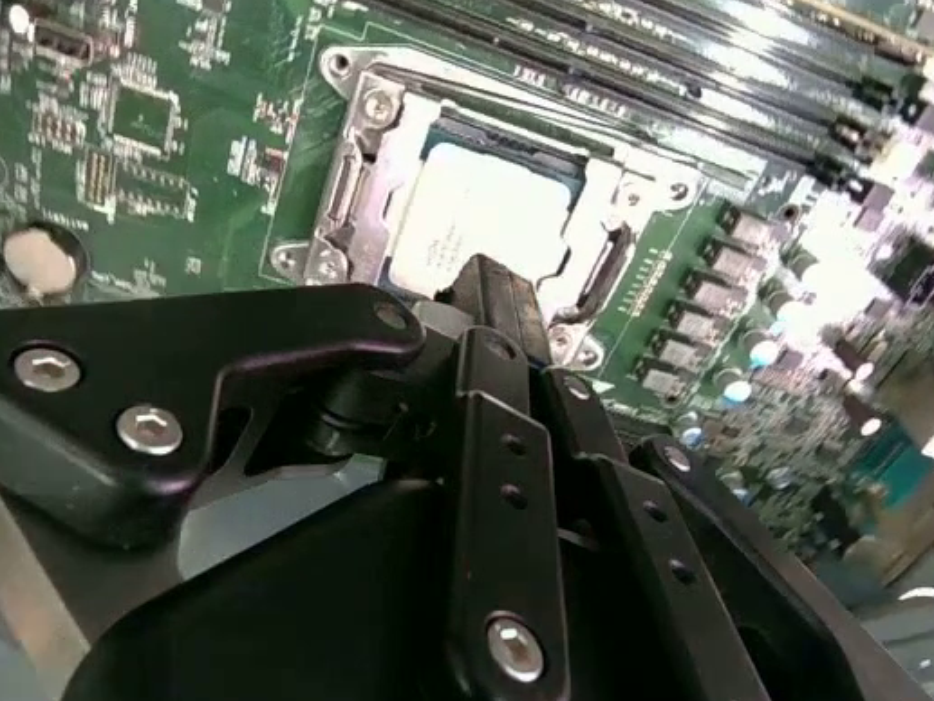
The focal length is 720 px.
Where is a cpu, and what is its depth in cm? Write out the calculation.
Location: (470, 224)
Opposite edges: (405, 208), (561, 260)
Span in pixels = sqrt((561 - 405)**2 + (260 - 208)**2) = 164 px
Physical span ~ 4.5 cm
Depth = focal length * physical span / span in pixels = 720 * 4.5 / 164 = 19.8 cm
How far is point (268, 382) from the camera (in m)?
0.10
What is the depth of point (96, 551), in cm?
7.2
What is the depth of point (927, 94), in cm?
16.6
